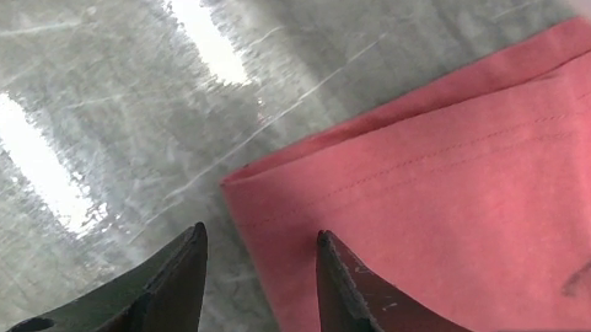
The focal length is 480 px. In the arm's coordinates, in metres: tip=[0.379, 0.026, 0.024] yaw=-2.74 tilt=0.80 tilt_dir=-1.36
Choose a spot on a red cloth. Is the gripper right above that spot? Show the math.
Red cloth: at (506, 192)
Spot straight below the gripper: (256, 233)
Gap right in the picture ≈ 0.090 m
Gap up in the picture ≈ 0.013 m
Picture right, in the arm's axes = (cos(yaw), sin(yaw)) = (cos(-2.74), sin(-2.74)) = (-0.920, -0.391)
Picture up, in the arm's axes = (-sin(yaw), cos(yaw)) = (0.391, -0.920)
Move = gap right × picture right + gap up × picture up = 0.090 × (-0.920, -0.391) + 0.013 × (0.391, -0.920) = (-0.078, -0.047) m
Target = tip + move = (0.379, 0.026) + (-0.078, -0.047) = (0.301, -0.021) m
Distance to move = √((-0.078)² + (-0.047)²) = 0.091 m
Lined up (within 0.02 m)? 0.091 ≥ 0.02, so no
